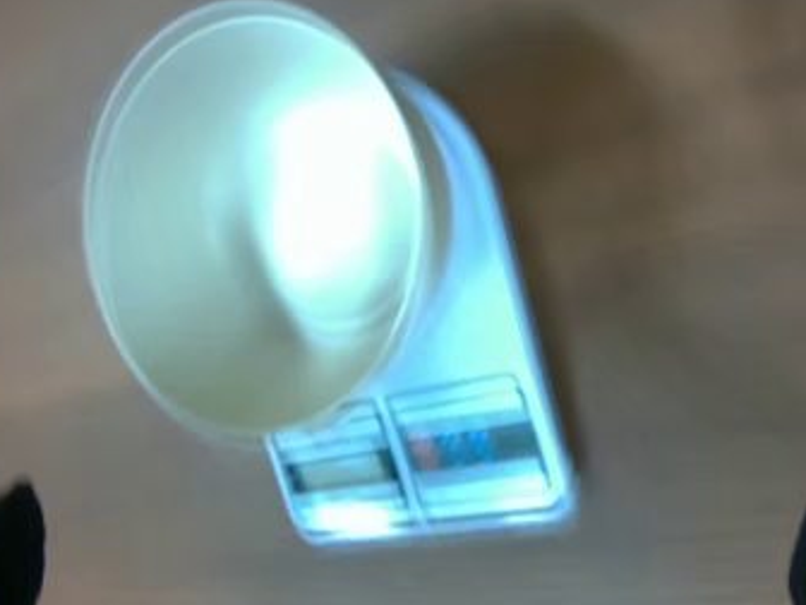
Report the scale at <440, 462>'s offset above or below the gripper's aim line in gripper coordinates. Down 16.7 centimetres.
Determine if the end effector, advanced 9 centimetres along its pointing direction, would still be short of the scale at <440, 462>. Yes.
